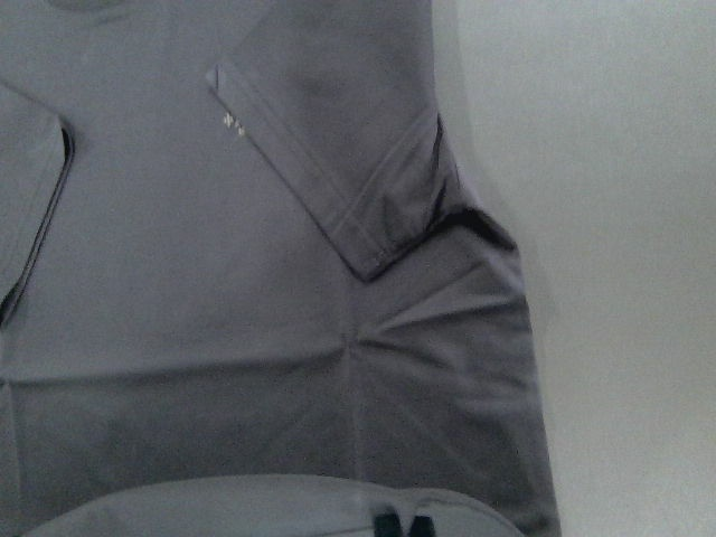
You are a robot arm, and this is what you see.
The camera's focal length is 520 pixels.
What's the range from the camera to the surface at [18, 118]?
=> That's 395mm.
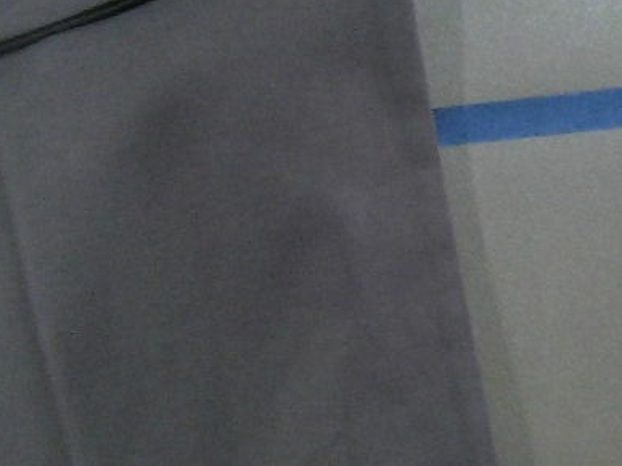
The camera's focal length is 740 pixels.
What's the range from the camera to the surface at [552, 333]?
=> That's 174mm.
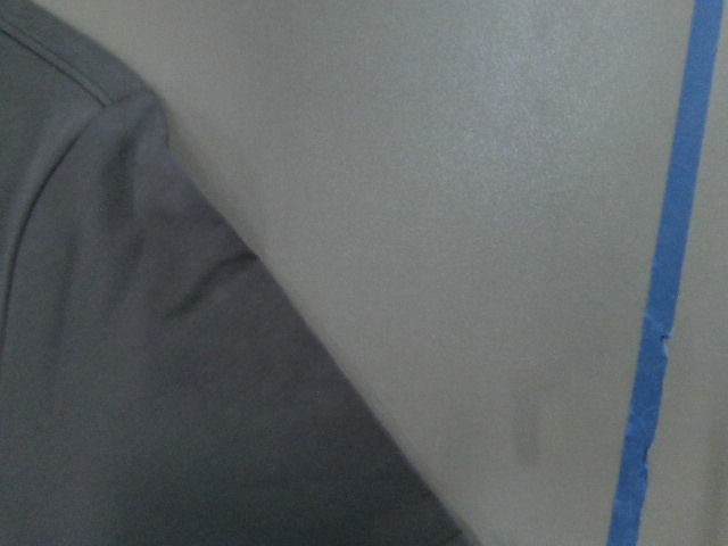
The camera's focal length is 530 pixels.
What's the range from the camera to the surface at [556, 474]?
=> That's 177mm.
